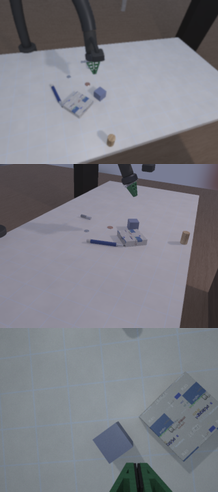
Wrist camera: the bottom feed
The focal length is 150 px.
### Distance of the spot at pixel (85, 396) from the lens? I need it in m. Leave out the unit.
0.250

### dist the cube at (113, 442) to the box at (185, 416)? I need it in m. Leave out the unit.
0.103

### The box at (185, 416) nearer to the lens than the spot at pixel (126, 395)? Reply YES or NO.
YES.

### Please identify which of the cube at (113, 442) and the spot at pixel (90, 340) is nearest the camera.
cube at (113, 442)

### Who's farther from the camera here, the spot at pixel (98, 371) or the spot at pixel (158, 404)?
spot at pixel (98, 371)

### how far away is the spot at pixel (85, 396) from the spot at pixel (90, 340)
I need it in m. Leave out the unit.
0.090

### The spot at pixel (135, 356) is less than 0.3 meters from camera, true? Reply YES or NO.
YES.

